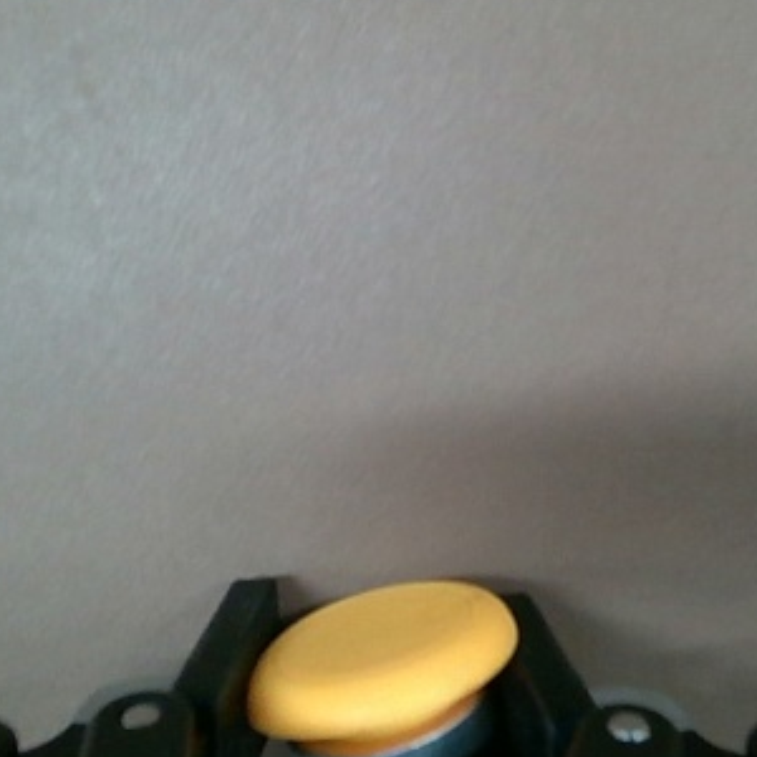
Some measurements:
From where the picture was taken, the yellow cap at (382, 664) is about 127 mm away.
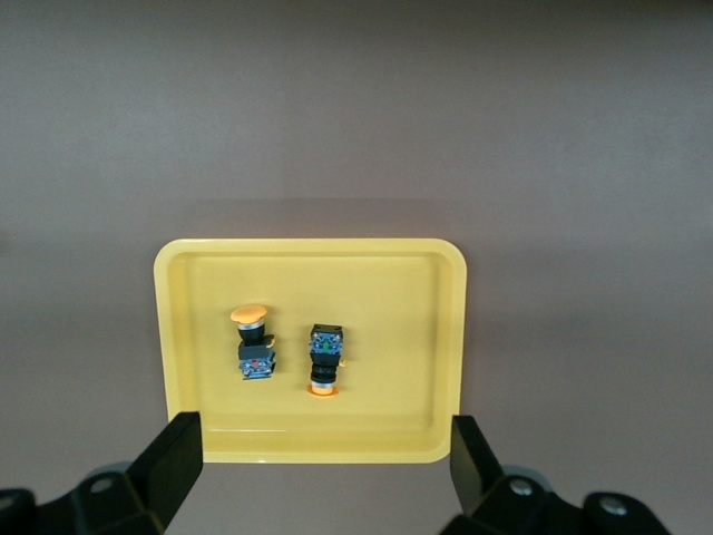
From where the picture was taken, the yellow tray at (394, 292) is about 489 mm away.
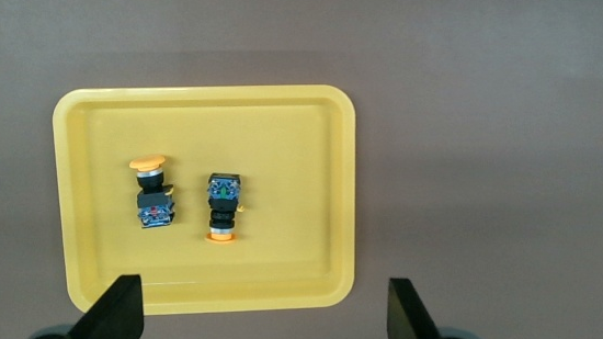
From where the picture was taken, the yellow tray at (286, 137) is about 505 mm away.
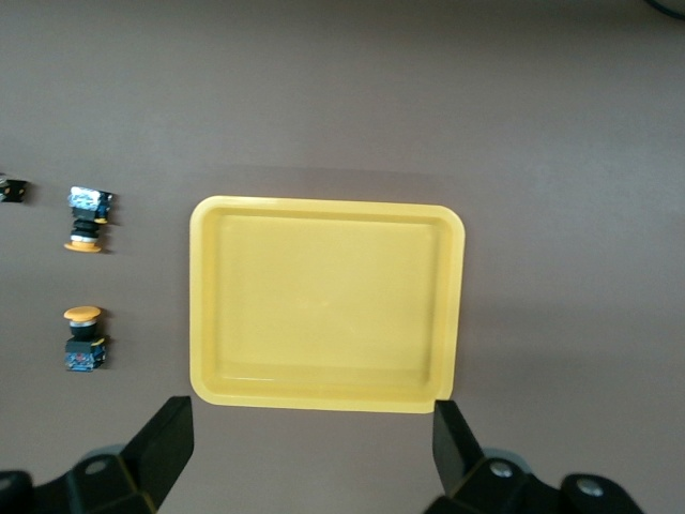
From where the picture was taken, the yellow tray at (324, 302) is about 537 mm away.
